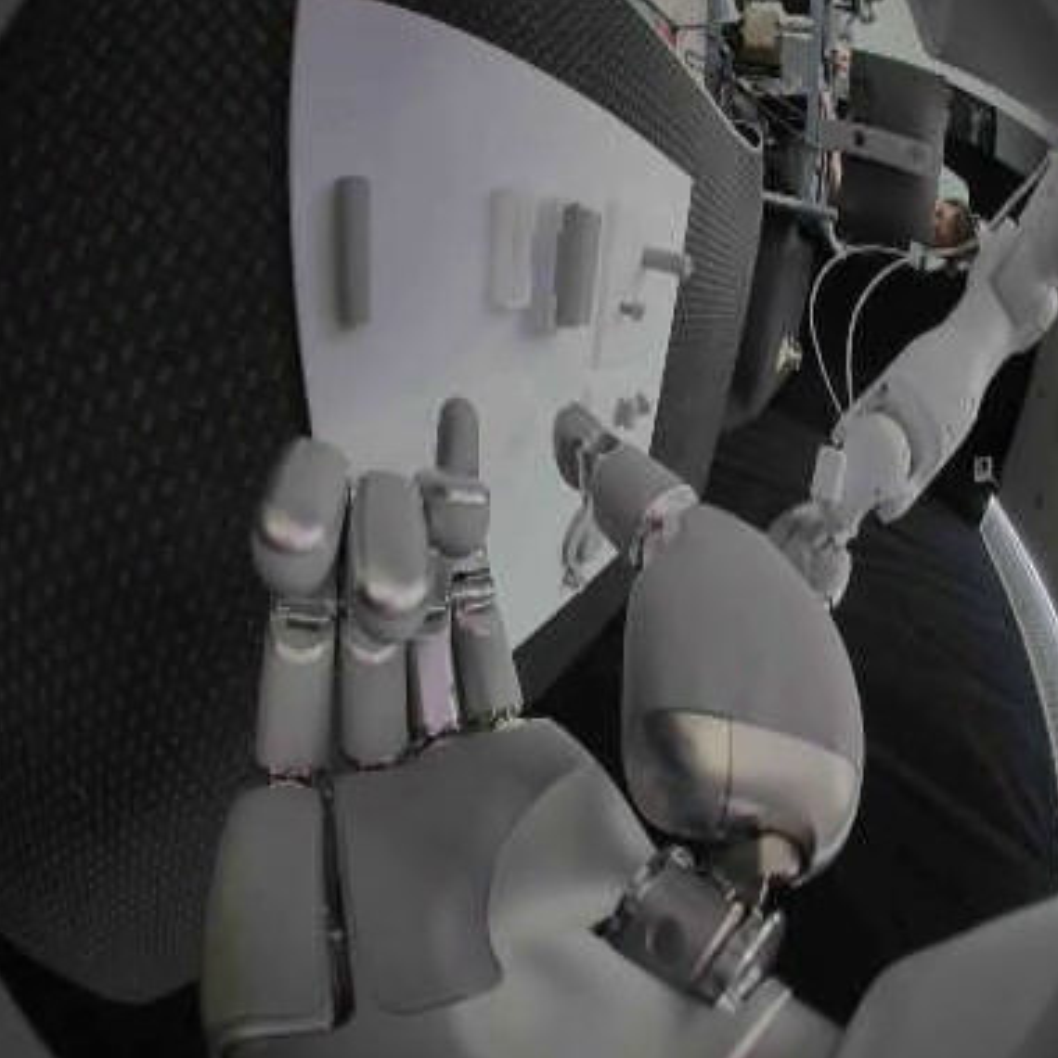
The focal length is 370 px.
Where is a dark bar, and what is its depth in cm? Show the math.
Pixel: (354, 249)
Edges: (350, 176), (350, 329)
Size in pixels = 329 - 176 = 153 px
Actual size ≈ 5.1 cm
Depth = focal length * actual size / size in pixels = 370 * 5.1 / 153 = 12.3 cm
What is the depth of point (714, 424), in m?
0.698
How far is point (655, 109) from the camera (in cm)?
25.1
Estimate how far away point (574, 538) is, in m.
0.367
